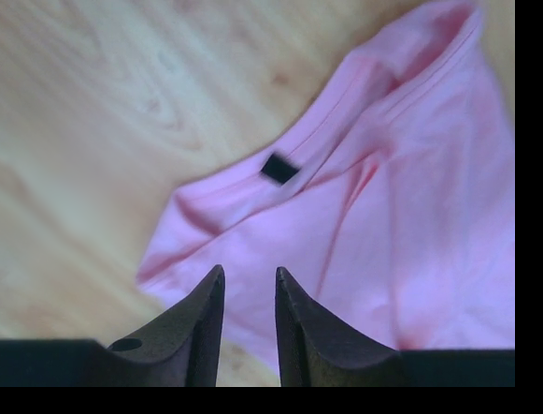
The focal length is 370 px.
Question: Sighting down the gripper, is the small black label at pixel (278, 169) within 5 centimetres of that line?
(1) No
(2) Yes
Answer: 2

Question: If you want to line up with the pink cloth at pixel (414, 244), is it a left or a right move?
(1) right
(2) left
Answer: 1

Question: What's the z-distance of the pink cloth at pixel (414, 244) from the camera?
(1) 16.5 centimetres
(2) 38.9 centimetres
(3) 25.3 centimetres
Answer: 3

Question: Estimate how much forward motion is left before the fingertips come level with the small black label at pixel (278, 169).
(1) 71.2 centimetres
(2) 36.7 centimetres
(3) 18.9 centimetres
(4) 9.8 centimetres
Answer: 4

